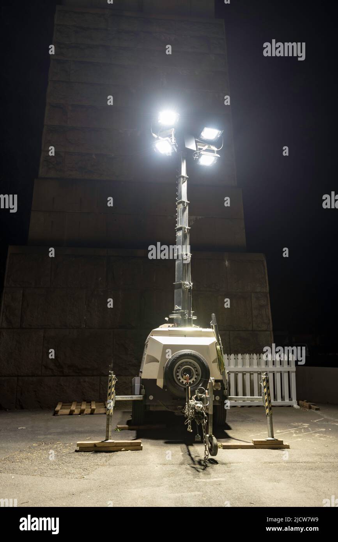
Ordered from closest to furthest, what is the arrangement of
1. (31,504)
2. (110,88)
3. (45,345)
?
(31,504) → (45,345) → (110,88)

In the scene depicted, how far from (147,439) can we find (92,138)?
35.7ft

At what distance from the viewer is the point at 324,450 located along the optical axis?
22.4 ft

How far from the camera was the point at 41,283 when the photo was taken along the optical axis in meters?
12.5

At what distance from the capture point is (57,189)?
13695 mm

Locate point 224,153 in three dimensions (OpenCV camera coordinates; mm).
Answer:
(2159, -4537, 14883)

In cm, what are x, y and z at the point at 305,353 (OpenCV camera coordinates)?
(1145, 694, 3234)

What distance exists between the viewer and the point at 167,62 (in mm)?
15477

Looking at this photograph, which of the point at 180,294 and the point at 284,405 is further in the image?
the point at 284,405

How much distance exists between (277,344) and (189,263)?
34030mm

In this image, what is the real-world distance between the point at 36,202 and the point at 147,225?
3.99 meters

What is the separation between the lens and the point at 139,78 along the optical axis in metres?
15.1

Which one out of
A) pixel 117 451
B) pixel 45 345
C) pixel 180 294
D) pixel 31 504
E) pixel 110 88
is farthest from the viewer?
pixel 110 88

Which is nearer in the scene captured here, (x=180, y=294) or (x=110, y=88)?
(x=180, y=294)

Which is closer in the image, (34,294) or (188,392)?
(188,392)

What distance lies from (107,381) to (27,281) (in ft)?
13.5

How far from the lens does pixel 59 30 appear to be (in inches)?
595

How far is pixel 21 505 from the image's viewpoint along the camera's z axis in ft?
13.2

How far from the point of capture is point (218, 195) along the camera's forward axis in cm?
1446

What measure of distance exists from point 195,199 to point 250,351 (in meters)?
5.81

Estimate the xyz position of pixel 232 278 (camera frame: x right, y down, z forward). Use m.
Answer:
(2.20, 0.25, 13.38)

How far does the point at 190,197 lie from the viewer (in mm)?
14273

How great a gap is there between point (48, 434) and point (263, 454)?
4552 mm
